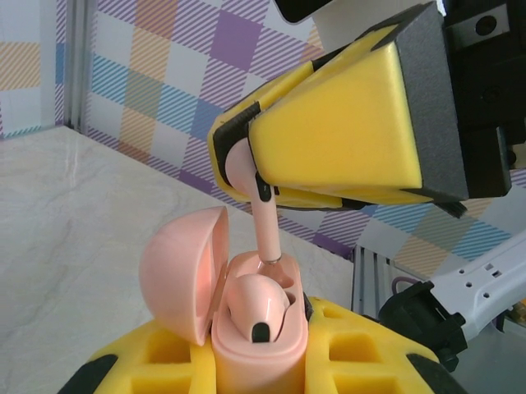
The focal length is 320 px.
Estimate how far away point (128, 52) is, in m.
0.699
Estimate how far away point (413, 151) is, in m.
0.075
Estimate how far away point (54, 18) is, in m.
0.644
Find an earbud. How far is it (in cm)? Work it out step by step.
Position in the image: (258, 303)
Opposite edges: (244, 335), (266, 277)
Size in pixels = √((266 − 244)² + (335 − 277)²) = 62 px
Actual size ≈ 1.2 cm
Depth = focal length × actual size / size in pixels = 320 × 1.2 / 62 = 6.2 cm
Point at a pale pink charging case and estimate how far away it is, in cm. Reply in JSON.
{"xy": [185, 275], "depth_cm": 5.9}
